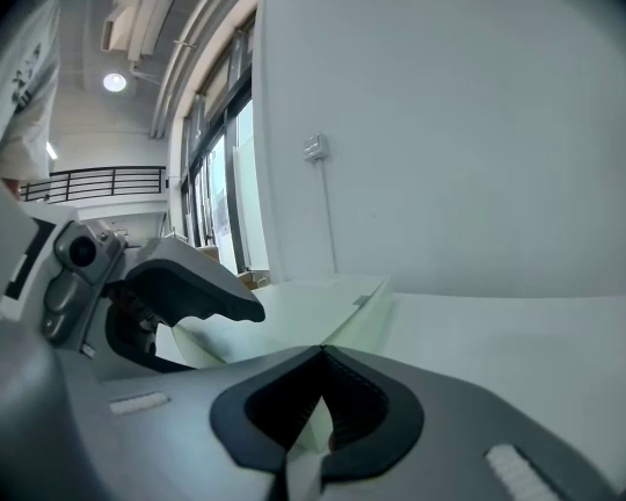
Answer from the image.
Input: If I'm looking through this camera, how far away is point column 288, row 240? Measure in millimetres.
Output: 737mm from the camera.
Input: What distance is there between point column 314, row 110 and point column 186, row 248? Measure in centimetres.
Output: ~70.1cm
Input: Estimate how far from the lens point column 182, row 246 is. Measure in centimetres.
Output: Its depth is about 11.2cm.
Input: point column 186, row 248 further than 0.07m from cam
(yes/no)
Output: Yes
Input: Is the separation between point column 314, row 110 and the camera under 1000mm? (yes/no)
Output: Yes
